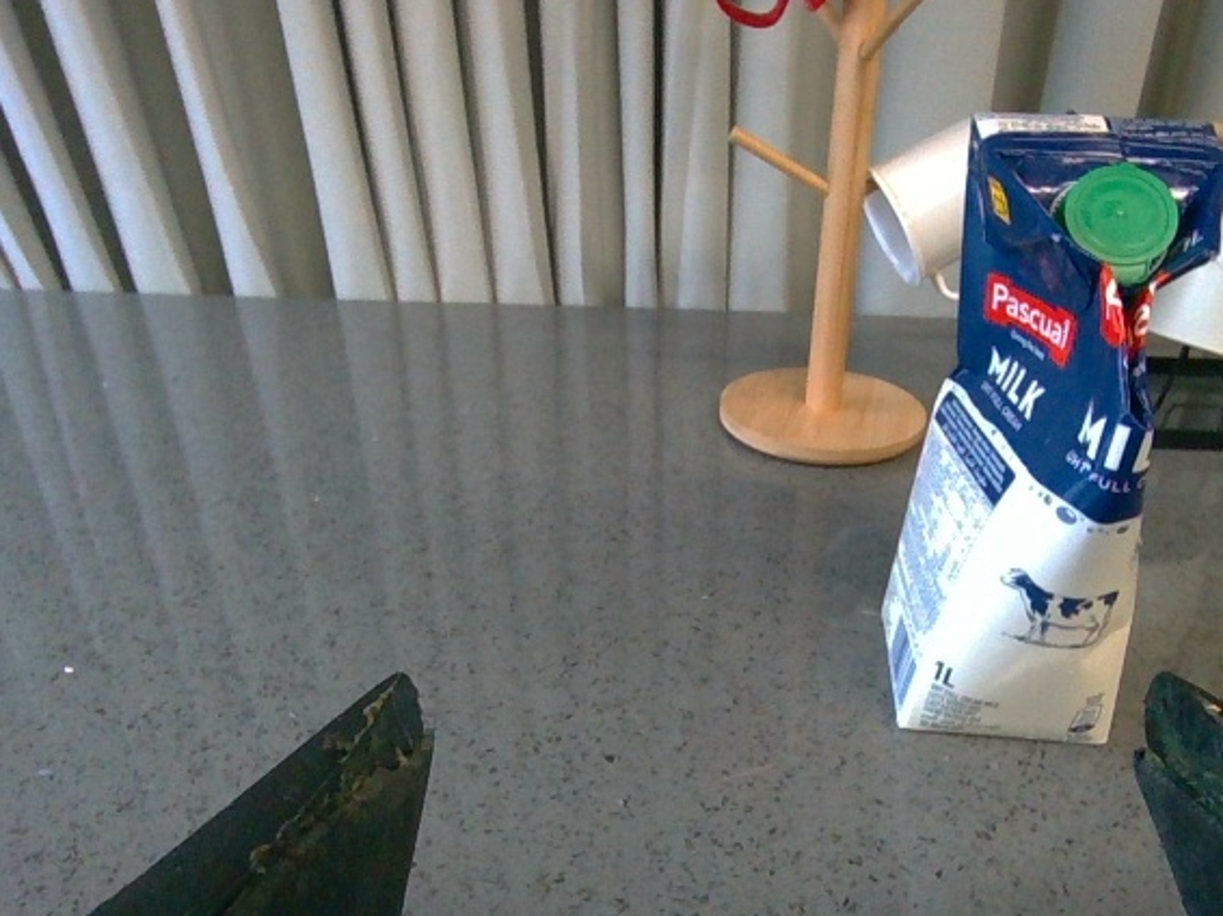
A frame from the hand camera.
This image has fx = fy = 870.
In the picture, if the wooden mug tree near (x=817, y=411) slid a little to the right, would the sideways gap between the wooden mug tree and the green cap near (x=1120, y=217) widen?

No

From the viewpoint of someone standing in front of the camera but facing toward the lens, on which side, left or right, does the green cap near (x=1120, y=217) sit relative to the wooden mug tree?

Left

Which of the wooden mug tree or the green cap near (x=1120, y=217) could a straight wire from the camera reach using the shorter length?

The green cap

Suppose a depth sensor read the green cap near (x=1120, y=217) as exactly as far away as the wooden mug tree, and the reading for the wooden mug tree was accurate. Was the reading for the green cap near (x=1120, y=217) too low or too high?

Too high

